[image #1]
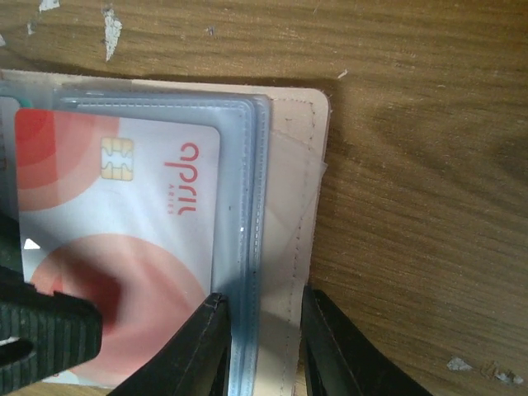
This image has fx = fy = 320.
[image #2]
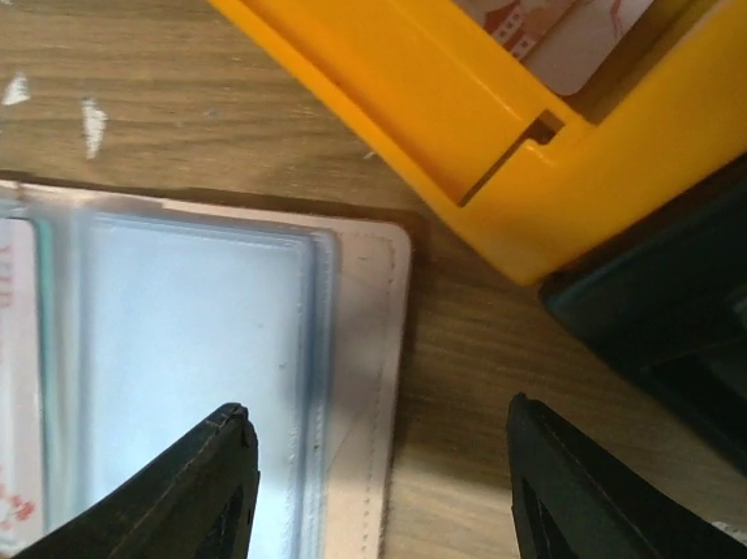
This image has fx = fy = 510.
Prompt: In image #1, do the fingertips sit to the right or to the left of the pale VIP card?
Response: Right.

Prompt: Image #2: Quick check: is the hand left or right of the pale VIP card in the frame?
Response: Left.

